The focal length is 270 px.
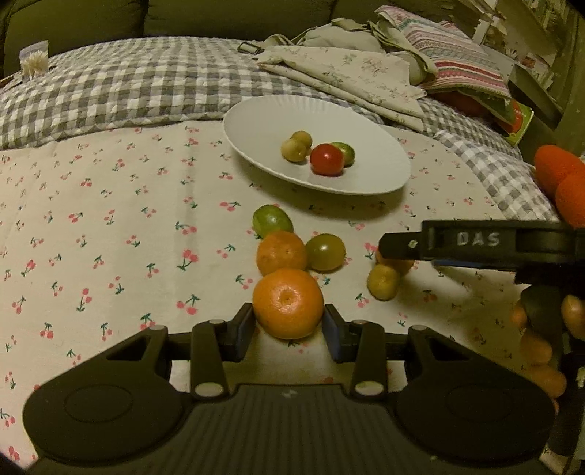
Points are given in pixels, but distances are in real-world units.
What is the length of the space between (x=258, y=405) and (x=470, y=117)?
82.4 cm

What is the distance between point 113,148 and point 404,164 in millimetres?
342

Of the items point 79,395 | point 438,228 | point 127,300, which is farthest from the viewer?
point 127,300

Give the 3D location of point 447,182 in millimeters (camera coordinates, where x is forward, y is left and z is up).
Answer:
(330, -224, 89)

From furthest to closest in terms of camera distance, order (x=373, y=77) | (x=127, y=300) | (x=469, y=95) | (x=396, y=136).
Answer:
(x=469, y=95)
(x=373, y=77)
(x=396, y=136)
(x=127, y=300)

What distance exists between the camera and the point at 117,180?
0.231 metres

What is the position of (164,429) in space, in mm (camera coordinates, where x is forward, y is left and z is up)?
(43, 26, -39)

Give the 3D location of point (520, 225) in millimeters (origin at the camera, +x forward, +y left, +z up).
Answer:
(96, -112, 10)

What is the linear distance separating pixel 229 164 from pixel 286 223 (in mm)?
115

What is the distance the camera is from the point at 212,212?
0.227 meters

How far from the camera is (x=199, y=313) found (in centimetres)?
17.1

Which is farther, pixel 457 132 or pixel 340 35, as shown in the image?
pixel 340 35

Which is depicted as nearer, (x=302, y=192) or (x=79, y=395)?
(x=79, y=395)

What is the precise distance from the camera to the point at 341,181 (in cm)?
26.8

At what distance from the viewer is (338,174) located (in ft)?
0.934

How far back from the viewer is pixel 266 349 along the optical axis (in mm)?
163

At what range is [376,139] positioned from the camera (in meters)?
0.324

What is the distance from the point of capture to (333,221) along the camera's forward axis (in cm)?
25.2

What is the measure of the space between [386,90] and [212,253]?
1.489 ft

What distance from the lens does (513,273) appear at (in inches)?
9.82

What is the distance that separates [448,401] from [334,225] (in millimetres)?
206

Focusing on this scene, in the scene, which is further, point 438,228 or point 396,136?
point 396,136

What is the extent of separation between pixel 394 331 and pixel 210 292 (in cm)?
13.8
